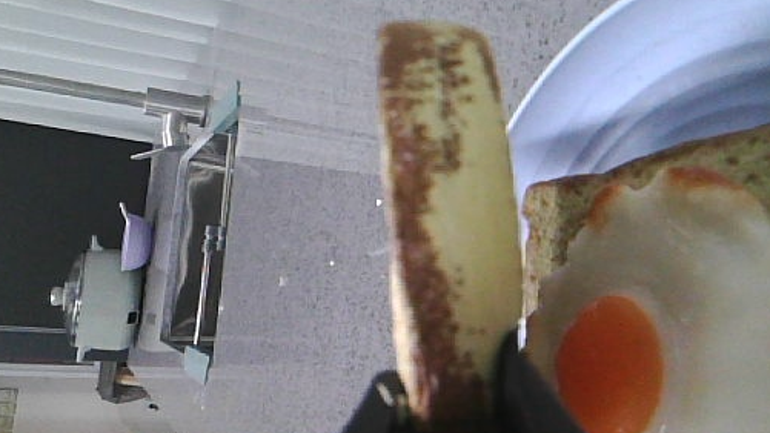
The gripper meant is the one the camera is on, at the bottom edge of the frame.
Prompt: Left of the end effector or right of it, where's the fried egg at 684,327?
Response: With the gripper as reference, the fried egg at 684,327 sits to the right.

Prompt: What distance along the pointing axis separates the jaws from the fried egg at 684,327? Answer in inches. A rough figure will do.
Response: Counting only the direction the gripper points, the fried egg at 684,327 is ahead of the jaw tips by 2in.

